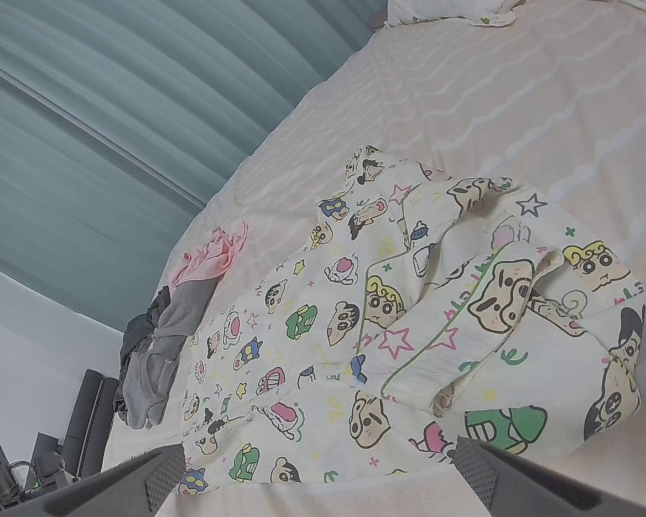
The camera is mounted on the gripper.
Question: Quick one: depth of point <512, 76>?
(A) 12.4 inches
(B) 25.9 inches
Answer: (A)

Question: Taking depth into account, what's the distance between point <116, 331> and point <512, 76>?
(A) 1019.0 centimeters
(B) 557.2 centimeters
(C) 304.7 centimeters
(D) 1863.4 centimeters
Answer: (C)

